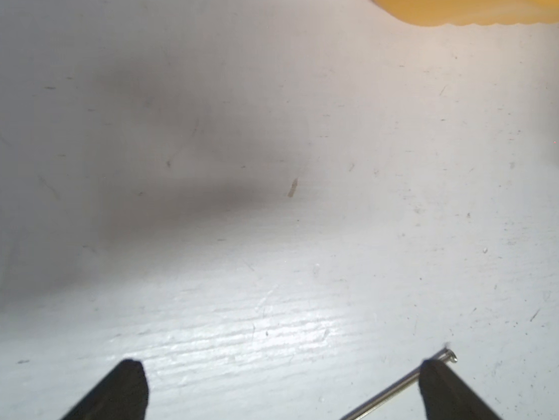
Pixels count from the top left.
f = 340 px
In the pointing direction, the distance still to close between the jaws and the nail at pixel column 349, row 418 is 3.8 cm.
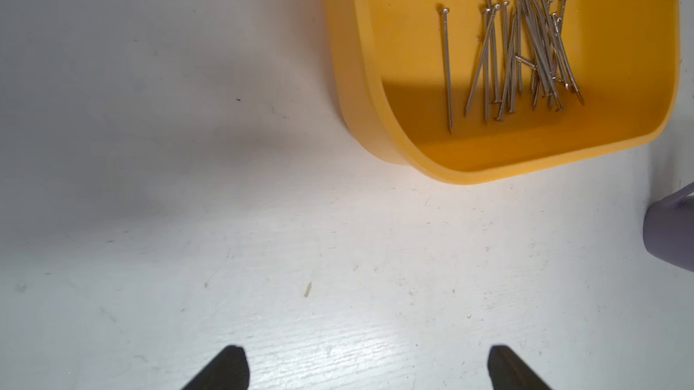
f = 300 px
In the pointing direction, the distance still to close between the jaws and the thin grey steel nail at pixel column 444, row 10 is 15.9 cm.
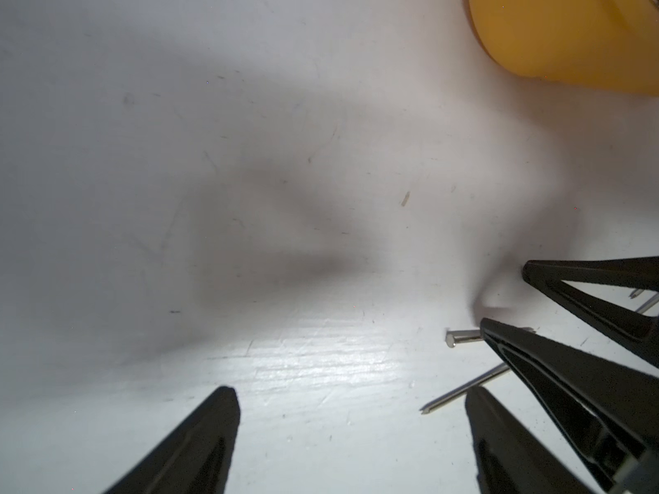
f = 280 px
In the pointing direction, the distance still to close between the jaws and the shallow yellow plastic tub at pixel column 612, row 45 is 6.5 cm.
